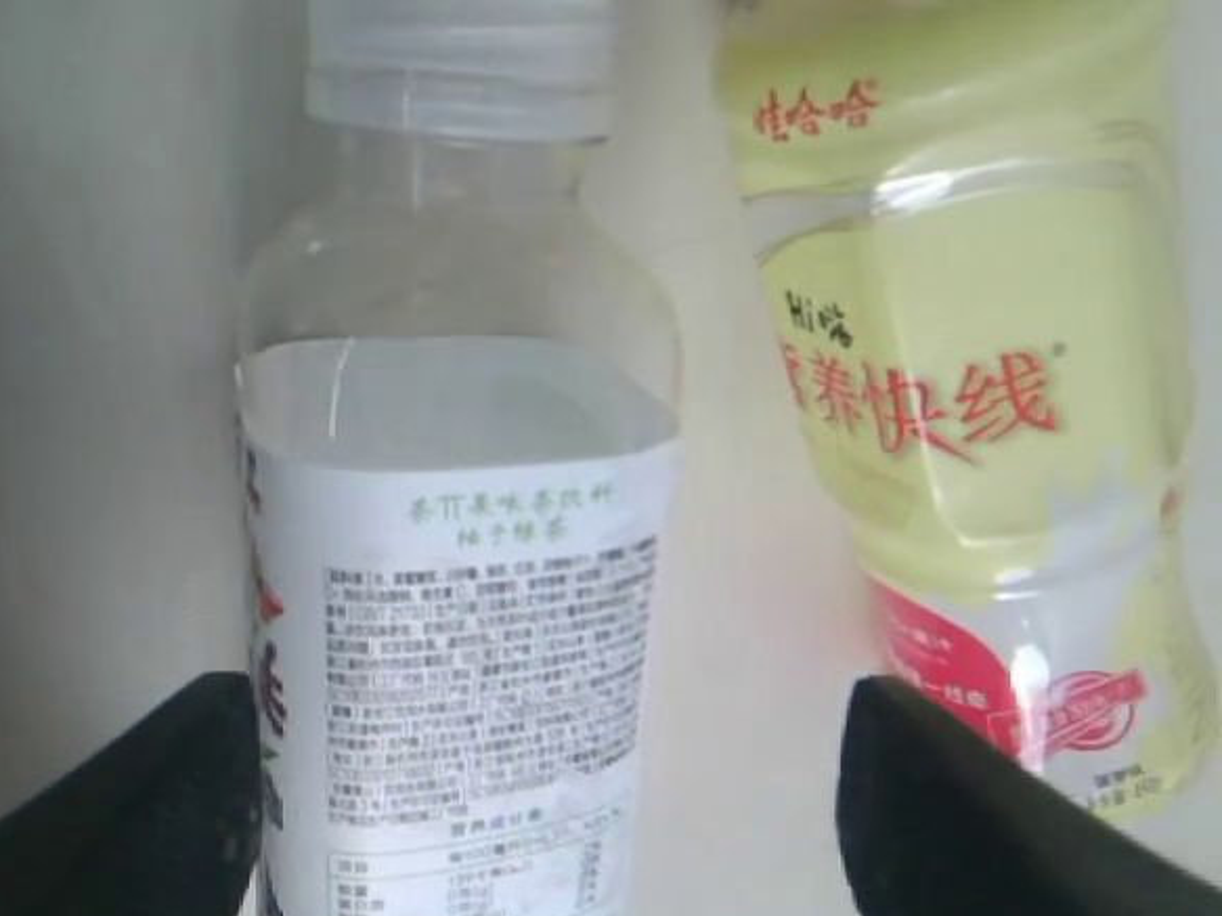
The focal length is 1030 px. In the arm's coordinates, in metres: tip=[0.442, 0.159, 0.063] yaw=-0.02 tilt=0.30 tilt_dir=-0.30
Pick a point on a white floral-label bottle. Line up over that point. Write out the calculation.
White floral-label bottle: at (457, 631)
Going straight down, the gripper lands at: (499, 642)
Gap right in the image ≈ -0.005 m
Gap up in the image ≈ 0.002 m
Image right, in the arm's axes = (cos(yaw), sin(yaw)) = (cos(-0.02), sin(-0.02)) = (1.000, -0.020)
Image up, in the arm's axes = (-sin(yaw), cos(yaw)) = (0.020, 1.000)
Move = gap right × image right + gap up × image up = -0.005 × (1.000, -0.020) + 0.002 × (0.020, 1.000) = (-0.005, 0.002) m
New position = tip + move = (0.442, 0.159) + (-0.005, 0.002) = (0.437, 0.161) m
Length of the move = √((-0.005)² + 0.002²) = 0.005 m
Already lined up (within 0.02 m)? 0.005 < 0.02, so yes
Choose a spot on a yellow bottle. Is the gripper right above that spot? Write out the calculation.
Yellow bottle: at (971, 420)
Going straight down, the gripper lands at: (499, 642)
Gap right in the image ≈ 0.077 m
Gap up in the image ≈ 0.021 m
Image right, in the arm's axes = (cos(yaw), sin(yaw)) = (cos(-0.02), sin(-0.02)) = (1.000, -0.020)
Image up, in the arm's axes = (-sin(yaw), cos(yaw)) = (0.020, 1.000)
Move = gap right × image right + gap up × image up = 0.077 × (1.000, -0.020) + 0.021 × (0.020, 1.000) = (0.077, 0.019) m
New position = tip + move = (0.442, 0.159) + (0.077, 0.019) = (0.519, 0.178) m
Length of the move = √(0.077² + 0.019²) = 0.079 m
Lined up (within 0.02 m)? 0.079 ≥ 0.02, so no
